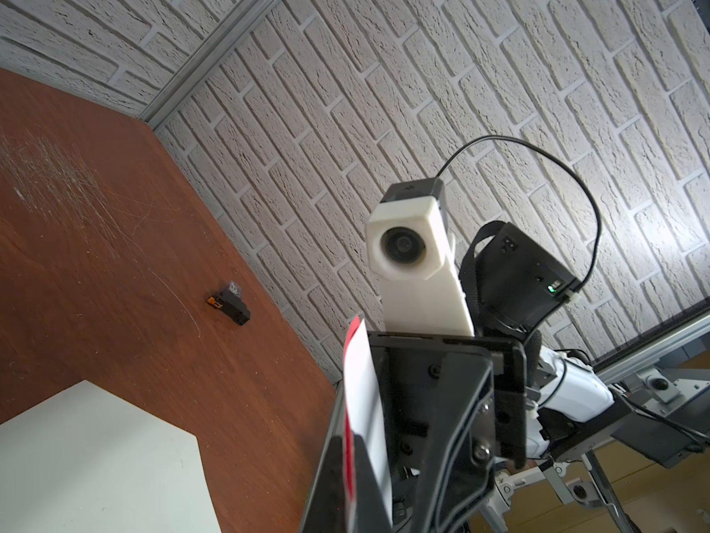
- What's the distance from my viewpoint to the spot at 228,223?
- 71.7 cm.
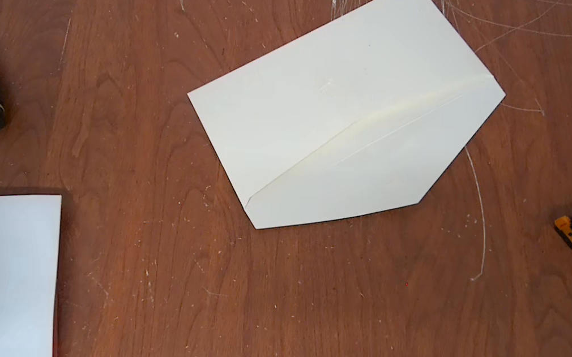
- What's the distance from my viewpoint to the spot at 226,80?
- 33.0 cm.
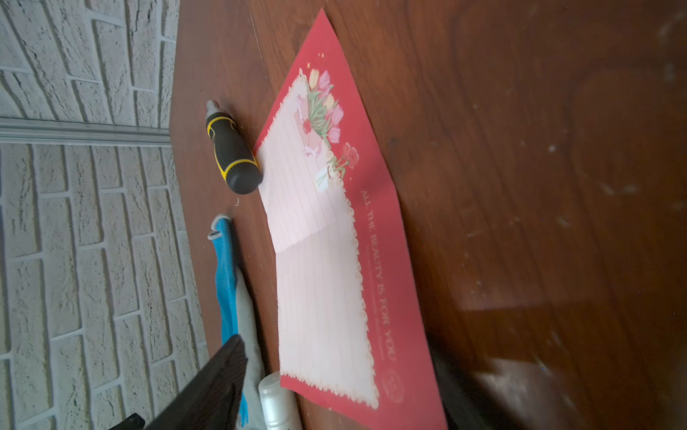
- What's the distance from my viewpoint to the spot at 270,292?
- 21.2 cm.
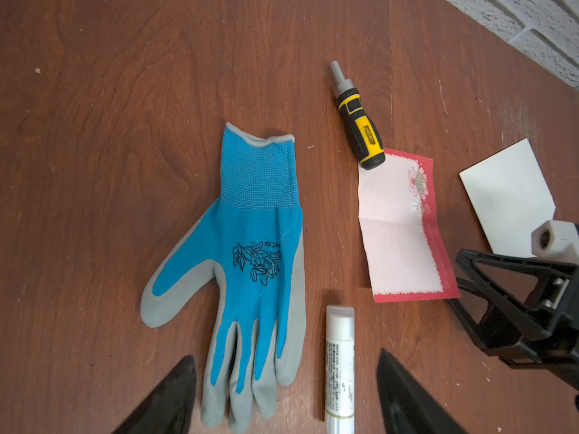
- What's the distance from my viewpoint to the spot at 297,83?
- 27.0 cm.
